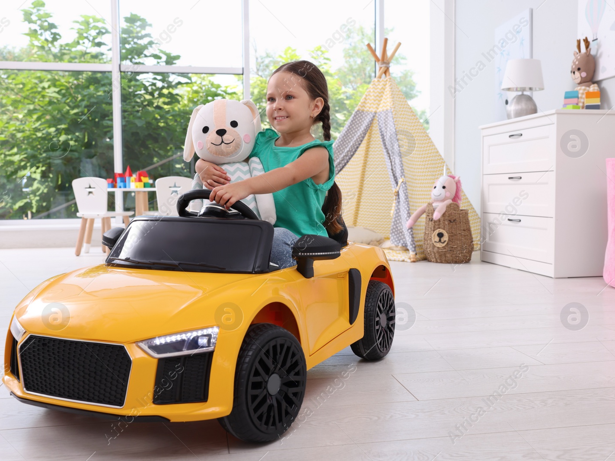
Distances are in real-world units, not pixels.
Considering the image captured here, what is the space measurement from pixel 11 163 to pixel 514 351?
5.91 meters

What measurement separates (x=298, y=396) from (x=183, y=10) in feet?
19.6

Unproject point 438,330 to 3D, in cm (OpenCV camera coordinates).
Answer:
(52, 39, 223)

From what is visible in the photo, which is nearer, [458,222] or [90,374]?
[90,374]

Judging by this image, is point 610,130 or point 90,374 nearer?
point 90,374

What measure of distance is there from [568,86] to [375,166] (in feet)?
5.83

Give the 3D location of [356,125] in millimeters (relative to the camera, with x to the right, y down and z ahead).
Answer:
(442, -945, 5123)

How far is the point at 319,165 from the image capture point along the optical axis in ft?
5.13

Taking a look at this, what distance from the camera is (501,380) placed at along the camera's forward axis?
5.34 feet

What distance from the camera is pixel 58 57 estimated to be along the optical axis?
20.3 feet

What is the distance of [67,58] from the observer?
6.19 meters

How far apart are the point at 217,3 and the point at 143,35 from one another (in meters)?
0.89

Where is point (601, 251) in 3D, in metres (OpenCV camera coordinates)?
(1.82, 0.13, 3.49)

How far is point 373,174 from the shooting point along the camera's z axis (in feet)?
17.2

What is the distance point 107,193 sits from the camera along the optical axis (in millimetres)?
5249

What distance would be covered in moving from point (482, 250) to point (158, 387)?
12.1ft

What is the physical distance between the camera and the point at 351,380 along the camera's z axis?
1.66m

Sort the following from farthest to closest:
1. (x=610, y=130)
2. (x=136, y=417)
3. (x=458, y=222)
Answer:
(x=458, y=222) → (x=610, y=130) → (x=136, y=417)

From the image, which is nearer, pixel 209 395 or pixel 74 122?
pixel 209 395

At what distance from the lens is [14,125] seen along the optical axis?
20.3 ft

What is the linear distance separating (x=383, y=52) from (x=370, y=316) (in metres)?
3.69

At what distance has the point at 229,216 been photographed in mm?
1460

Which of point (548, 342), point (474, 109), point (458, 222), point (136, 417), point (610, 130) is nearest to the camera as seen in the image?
point (136, 417)
